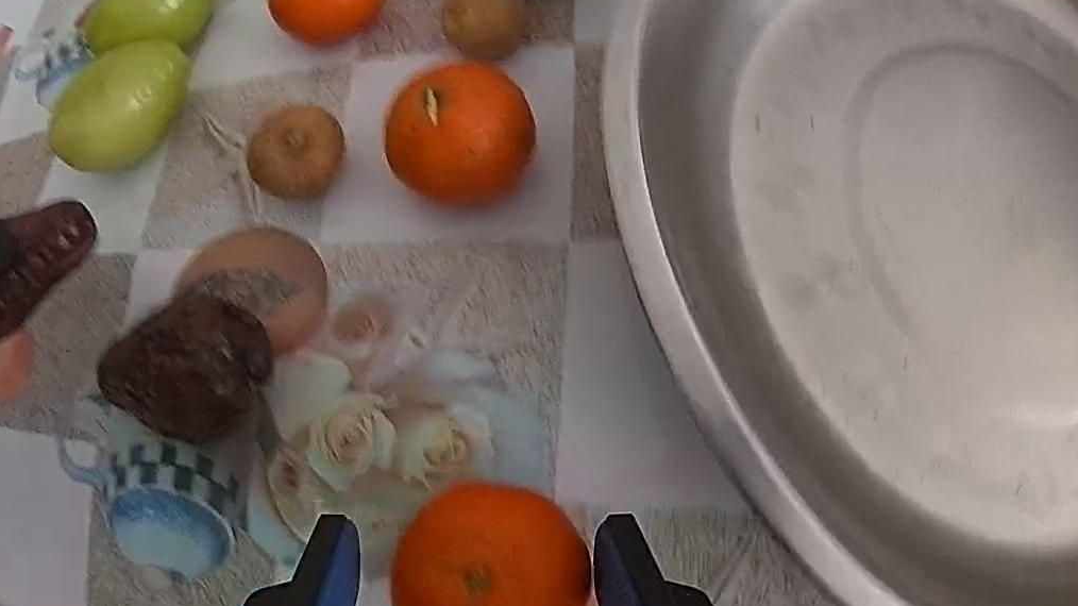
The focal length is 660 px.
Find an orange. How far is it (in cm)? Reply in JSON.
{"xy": [491, 579], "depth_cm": 10.6}
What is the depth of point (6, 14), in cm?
24.8
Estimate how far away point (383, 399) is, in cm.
15.1
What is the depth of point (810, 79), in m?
0.142
